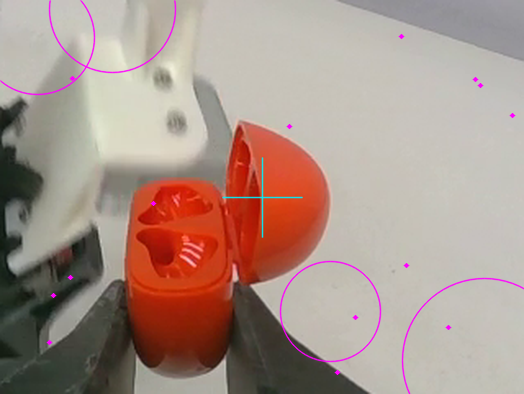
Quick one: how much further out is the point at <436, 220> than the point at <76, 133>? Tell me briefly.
27.5cm.
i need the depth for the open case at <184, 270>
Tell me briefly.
Somewhere near 11.8cm.
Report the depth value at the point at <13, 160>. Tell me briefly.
It's 20.4cm away.
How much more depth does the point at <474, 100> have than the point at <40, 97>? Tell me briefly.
About 35.6cm.
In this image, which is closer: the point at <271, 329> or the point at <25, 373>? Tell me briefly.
Looks like the point at <25, 373>.
